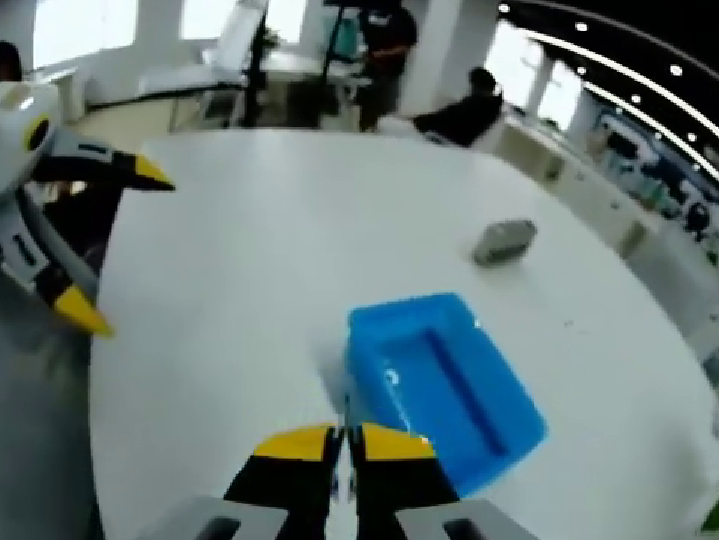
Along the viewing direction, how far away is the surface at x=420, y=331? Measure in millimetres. 323mm.
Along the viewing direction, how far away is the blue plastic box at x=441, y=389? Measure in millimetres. 282mm.
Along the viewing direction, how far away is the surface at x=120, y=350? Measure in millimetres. 220mm.
